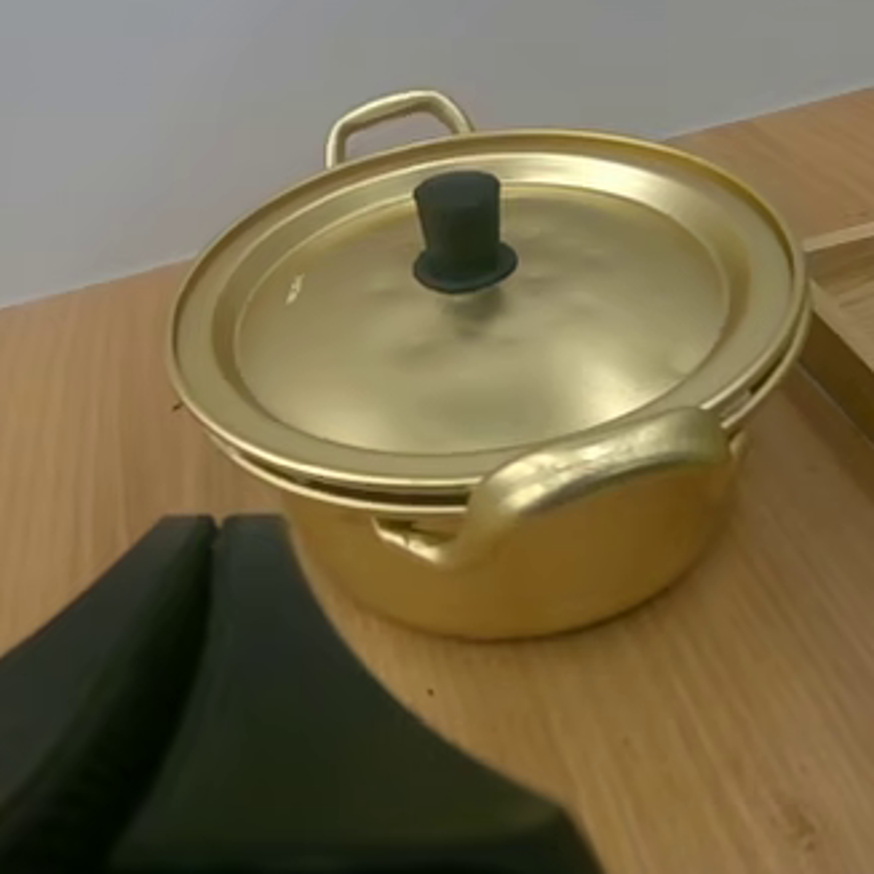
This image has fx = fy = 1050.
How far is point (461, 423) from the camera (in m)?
0.24
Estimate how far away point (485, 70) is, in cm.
47.4
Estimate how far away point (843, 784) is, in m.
0.23
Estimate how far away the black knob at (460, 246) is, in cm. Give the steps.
True size ≈ 3.3 cm
Edges: (446, 172), (470, 292)
Size in the image = √((470 − 446)² + (292 − 172)²) = 122 px
Distance from the camera = focal length × true size / size in the image = 1050 × 3.3 / 122 = 28.4 cm
